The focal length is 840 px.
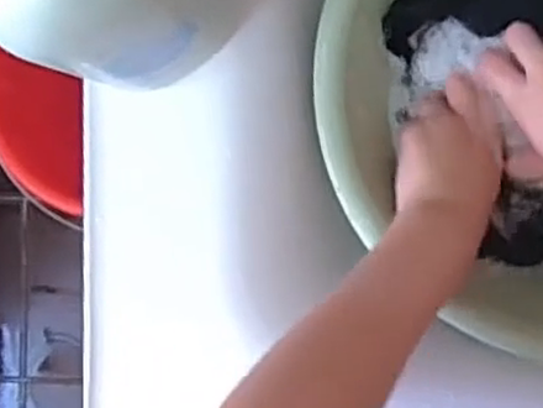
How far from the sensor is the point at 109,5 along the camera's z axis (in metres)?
0.365

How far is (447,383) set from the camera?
0.476 meters

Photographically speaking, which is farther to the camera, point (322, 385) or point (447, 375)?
point (447, 375)

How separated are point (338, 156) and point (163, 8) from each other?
0.537ft

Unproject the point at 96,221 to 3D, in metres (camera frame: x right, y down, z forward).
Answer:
(-0.103, 0.011, 0.510)

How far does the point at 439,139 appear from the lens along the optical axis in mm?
511

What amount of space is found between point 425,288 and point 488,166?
11.2cm

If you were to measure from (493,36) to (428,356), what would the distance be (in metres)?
0.207

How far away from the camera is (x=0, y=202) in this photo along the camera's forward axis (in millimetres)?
1518

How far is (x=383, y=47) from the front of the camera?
0.537 m

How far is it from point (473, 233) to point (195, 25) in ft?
0.656

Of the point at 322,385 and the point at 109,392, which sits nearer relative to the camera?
the point at 322,385

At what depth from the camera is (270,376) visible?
38.6 cm

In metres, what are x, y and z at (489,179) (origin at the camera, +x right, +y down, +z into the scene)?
(0.135, -0.015, 0.511)

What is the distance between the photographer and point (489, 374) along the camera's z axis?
472 mm

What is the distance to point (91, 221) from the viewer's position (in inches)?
20.07

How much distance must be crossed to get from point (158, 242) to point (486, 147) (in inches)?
8.42

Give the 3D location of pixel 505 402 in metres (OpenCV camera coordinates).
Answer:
(0.130, 0.111, 0.460)

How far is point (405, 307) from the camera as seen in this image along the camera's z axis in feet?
1.404

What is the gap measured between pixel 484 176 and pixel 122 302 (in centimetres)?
23.3
